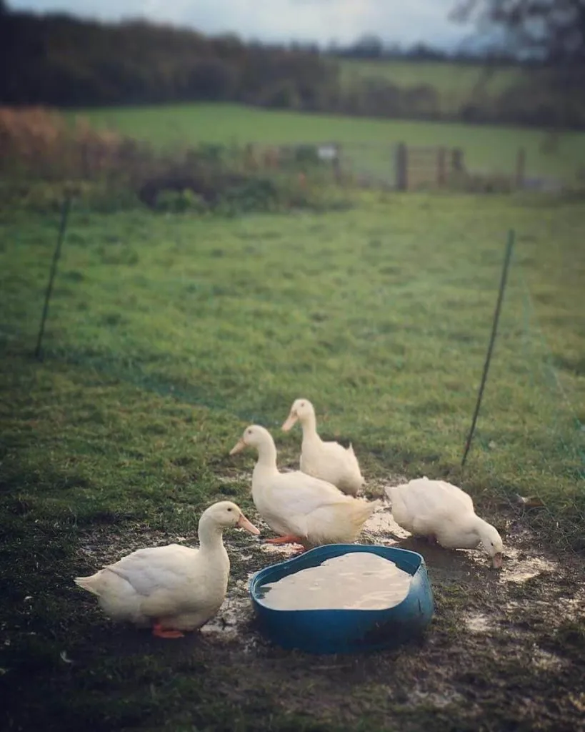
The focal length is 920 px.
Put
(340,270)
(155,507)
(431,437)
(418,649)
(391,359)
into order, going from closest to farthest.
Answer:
(418,649), (155,507), (431,437), (391,359), (340,270)

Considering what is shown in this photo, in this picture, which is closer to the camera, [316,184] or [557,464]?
[557,464]

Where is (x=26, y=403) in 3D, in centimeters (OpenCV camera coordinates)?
(-213, 30, 741)

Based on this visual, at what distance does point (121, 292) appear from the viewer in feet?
35.5

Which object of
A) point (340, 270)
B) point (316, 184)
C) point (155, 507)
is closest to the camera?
point (155, 507)

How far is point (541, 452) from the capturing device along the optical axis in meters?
6.70

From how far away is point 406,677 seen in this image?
395cm

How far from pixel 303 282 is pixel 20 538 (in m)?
6.89

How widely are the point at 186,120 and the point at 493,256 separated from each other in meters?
11.1

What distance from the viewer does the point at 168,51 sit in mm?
22266

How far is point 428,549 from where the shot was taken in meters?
5.38

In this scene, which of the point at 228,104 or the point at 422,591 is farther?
the point at 228,104

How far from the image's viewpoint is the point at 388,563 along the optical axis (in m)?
4.64

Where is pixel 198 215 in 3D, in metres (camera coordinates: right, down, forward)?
(-1.57, -2.50, 15.35)

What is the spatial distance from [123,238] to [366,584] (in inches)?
387

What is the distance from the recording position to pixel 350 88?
80.0 feet

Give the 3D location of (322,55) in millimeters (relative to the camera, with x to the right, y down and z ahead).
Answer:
(774, -8008, 23797)

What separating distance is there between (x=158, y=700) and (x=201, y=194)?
524 inches

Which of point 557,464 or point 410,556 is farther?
point 557,464

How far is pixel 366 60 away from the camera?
24906mm

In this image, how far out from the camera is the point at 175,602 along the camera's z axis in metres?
4.17

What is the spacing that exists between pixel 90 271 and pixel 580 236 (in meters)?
8.07

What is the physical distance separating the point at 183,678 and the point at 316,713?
59 centimetres
